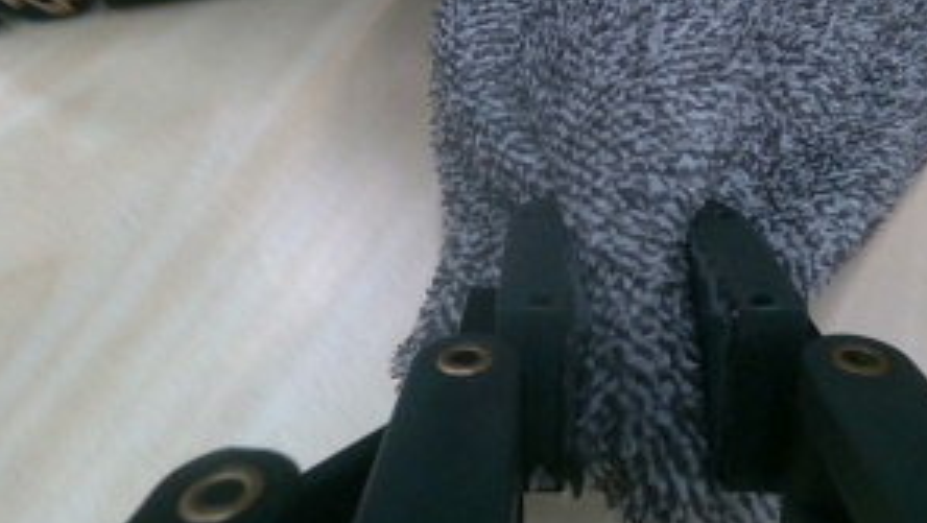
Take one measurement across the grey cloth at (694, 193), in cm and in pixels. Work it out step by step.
Real span ≈ 7.2 cm
Edge pixels: (434, 87), (845, 255)
Span in the image = √((845 − 434)² + (255 − 87)²) = 444 px
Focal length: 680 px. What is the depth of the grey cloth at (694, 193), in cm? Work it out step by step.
Distance from the camera = focal length × real span / span in the image = 680 × 7.2 / 444 = 11.0 cm
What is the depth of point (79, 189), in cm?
13.3
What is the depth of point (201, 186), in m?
0.138
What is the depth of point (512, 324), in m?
0.074
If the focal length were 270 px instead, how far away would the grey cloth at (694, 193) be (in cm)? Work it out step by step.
Distance from the camera = focal length × real span / span in the image = 270 × 7.2 / 444 = 4.4 cm
